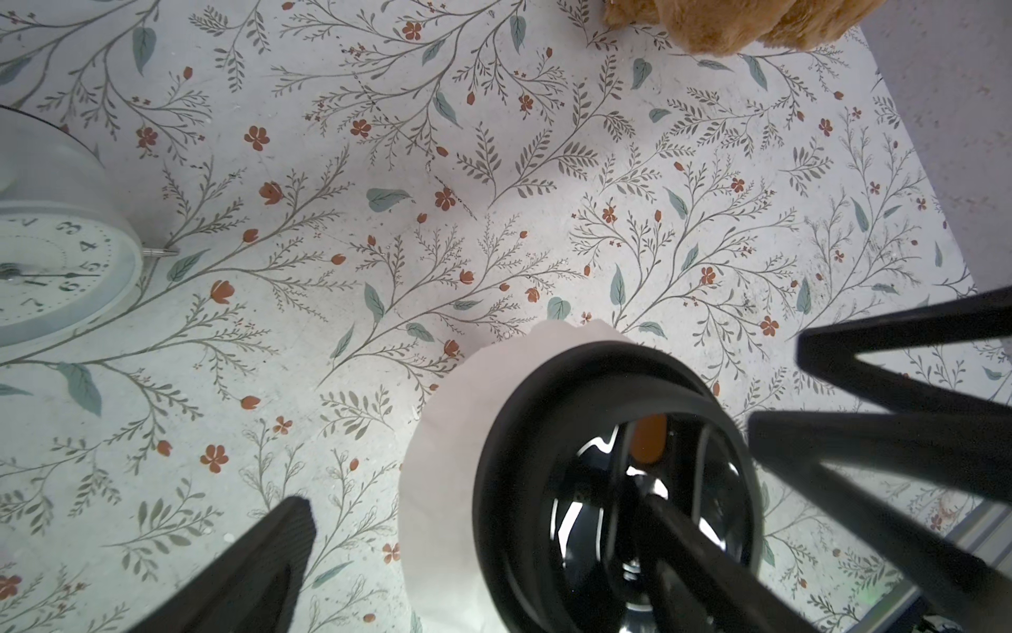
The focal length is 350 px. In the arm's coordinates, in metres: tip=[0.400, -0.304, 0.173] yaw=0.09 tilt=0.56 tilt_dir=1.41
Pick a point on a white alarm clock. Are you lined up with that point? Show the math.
White alarm clock: pixel (71, 260)
Going straight down, the gripper lands at: (446, 405)
Gap right in the image ≈ -0.205 m
Gap up in the image ≈ 0.085 m
Image right, in the arm's axes = (cos(yaw), sin(yaw)) = (cos(0.09), sin(0.09)) = (0.996, 0.090)
Image up, in the arm's axes = (-sin(yaw), cos(yaw)) = (-0.090, 0.996)
Move = gap right × image right + gap up × image up = -0.205 × (0.996, 0.090) + 0.085 × (-0.090, 0.996) = (-0.212, 0.066) m
Target = tip + move = (0.400, -0.304) + (-0.212, 0.066) = (0.188, -0.238) m
Length of the move = √((-0.212)² + 0.066²) = 0.222 m
Lined up (within 0.02 m)? 0.222 ≥ 0.02, so no
